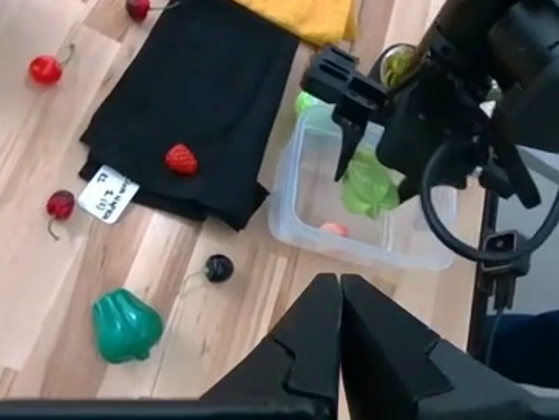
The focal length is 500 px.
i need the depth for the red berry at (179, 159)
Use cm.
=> Approximately 44.6 centimeters.
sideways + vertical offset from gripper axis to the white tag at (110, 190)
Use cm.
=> 17.5 centimeters left and 7.3 centimeters down.
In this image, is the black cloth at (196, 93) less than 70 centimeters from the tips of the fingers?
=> Yes.
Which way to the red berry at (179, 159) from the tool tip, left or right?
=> Left.
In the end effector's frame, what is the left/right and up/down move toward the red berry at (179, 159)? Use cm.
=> 12.0 centimeters left and 5.2 centimeters down.
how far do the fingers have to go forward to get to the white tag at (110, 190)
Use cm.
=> Approximately 31.2 centimeters.
